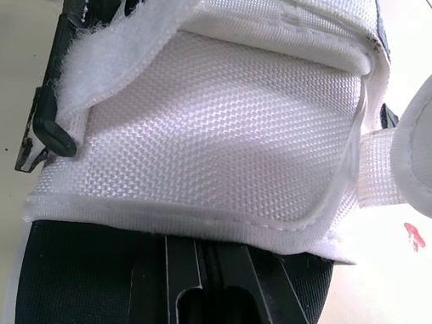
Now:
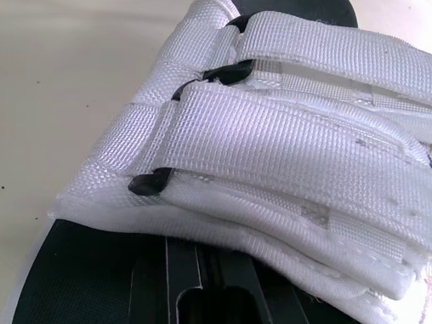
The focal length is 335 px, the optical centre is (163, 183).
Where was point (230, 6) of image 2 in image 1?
out of view
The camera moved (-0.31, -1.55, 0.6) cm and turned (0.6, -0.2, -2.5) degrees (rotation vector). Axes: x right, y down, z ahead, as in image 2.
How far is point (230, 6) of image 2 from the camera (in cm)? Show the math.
In image 1: out of view, so can't triangulate
Depth by eye: about 10.4 cm
